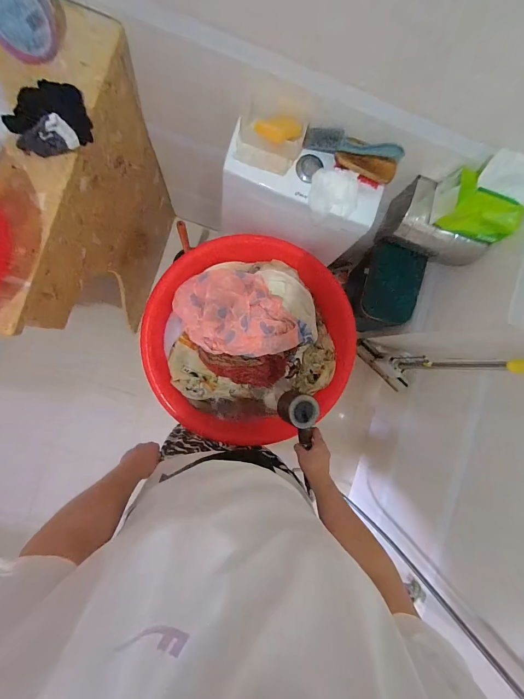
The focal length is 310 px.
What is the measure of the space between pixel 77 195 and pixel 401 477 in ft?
4.276

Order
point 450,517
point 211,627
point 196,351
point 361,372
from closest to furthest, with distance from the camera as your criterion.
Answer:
point 211,627 → point 196,351 → point 450,517 → point 361,372

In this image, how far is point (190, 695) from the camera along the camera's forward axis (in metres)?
0.178

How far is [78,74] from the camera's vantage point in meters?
0.556

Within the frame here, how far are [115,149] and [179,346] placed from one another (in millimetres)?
476

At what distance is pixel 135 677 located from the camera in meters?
0.180

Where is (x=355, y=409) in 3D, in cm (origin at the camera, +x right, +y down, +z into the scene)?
(45.2, 28.9, 151.3)

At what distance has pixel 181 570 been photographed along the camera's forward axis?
24.8cm

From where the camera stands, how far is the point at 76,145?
52.0cm

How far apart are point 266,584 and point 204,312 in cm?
61.8

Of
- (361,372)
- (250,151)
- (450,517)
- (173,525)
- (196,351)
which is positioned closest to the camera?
(173,525)

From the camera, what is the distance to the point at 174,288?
2.632ft

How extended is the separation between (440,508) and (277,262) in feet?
2.903

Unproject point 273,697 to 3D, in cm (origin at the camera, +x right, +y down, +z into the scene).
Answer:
(0.7, 20.8, 18.8)

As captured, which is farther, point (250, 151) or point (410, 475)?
point (410, 475)

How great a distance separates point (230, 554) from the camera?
0.274 m

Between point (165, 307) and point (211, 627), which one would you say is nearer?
point (211, 627)

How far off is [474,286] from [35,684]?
0.983 m

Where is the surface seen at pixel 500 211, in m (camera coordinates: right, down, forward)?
(0.484, -0.281, 0.638)

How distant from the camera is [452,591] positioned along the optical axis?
82.9 cm

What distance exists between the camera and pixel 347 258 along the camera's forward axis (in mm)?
1142

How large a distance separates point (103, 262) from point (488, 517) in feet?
3.950

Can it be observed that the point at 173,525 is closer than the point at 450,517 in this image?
Yes
